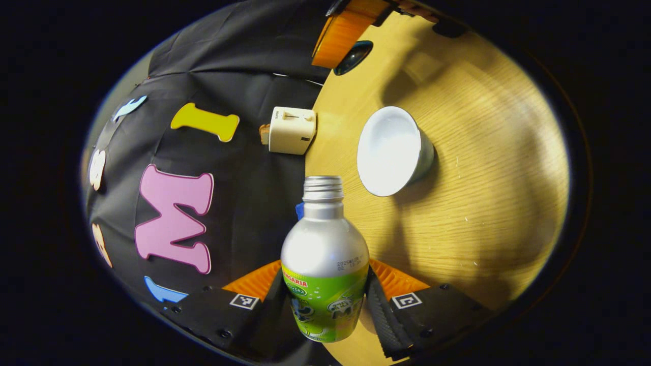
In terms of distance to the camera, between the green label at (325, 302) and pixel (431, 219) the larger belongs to pixel (431, 219).
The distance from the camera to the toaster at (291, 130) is 500 millimetres.
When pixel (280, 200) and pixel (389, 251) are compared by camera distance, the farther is pixel (280, 200).
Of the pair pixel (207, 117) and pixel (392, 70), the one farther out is pixel (207, 117).
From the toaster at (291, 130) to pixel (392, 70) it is 398 millimetres.
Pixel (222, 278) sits 340 millimetres from the camera.
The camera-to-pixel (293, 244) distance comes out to 92 millimetres.
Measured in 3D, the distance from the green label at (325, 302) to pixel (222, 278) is 475 millimetres.
